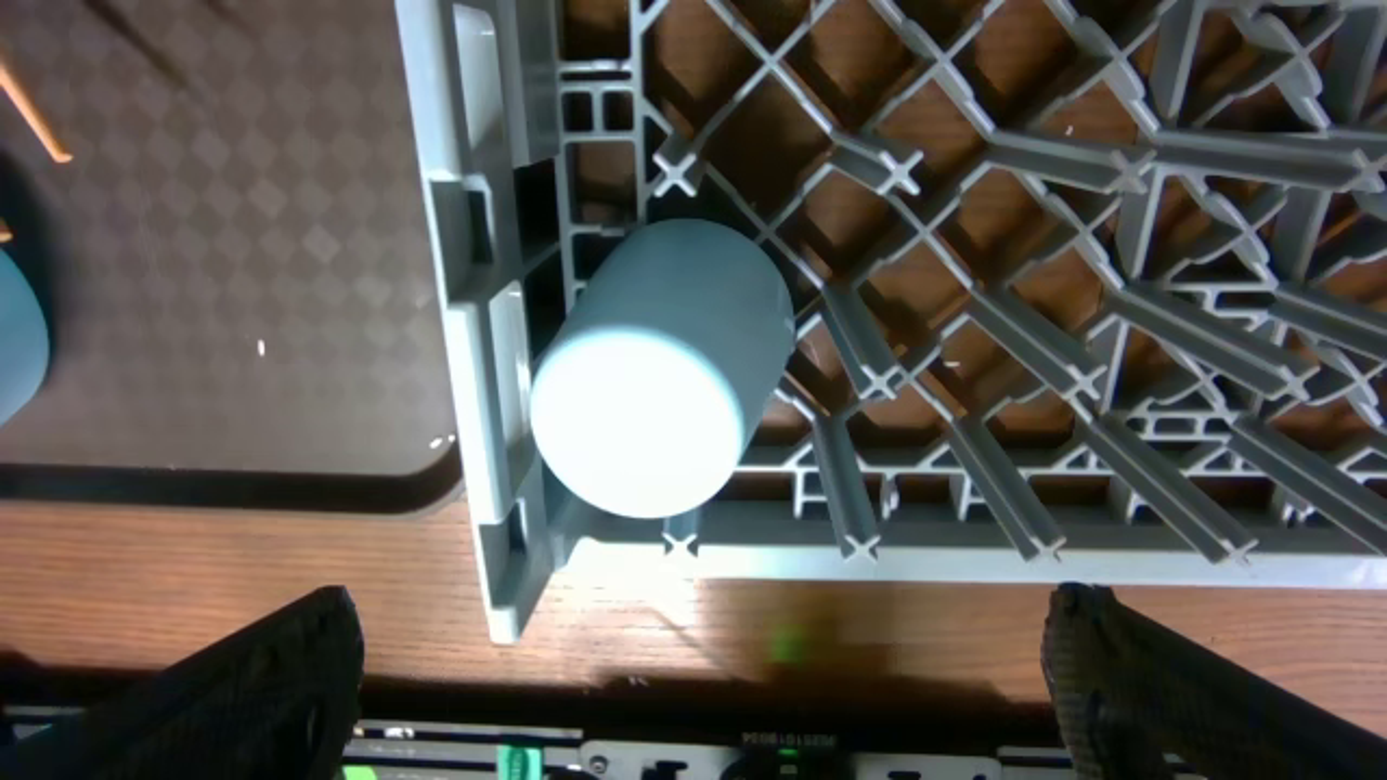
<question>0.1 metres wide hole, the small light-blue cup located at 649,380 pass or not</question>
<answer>yes</answer>
